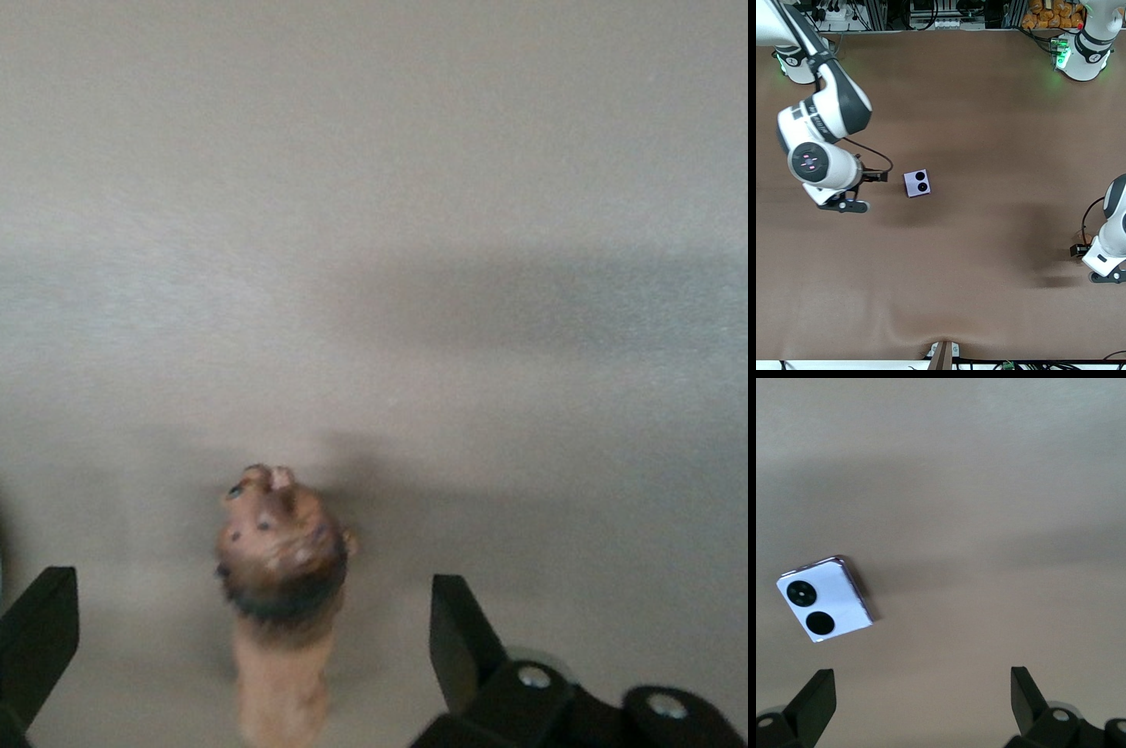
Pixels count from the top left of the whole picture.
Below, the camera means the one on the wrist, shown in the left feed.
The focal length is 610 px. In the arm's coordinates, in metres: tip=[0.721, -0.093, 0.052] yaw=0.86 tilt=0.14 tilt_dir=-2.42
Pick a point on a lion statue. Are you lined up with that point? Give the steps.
Lion statue: pixel (282, 601)
Where the gripper would land: (255, 609)
Error right in the picture: about 0.011 m
Error up in the picture: about 0.011 m
Picture right, in the arm's axes = (cos(yaw), sin(yaw)) = (cos(0.86), sin(0.86)) = (0.652, 0.758)
Picture up, in the arm's axes = (-sin(yaw), cos(yaw)) = (-0.758, 0.652)
Move = error right * picture right + error up * picture up = 0.011 * (0.652, 0.758) + 0.011 * (-0.758, 0.652) = (-0.001, 0.016) m
New position = tip + move = (0.721, -0.093) + (-0.001, 0.016) = (0.720, -0.077) m
Distance to move = sqrt((-0.001)^2 + 0.016^2) = 0.016 m
Lined up (within 0.02 m)? 0.016 < 0.02, so yes
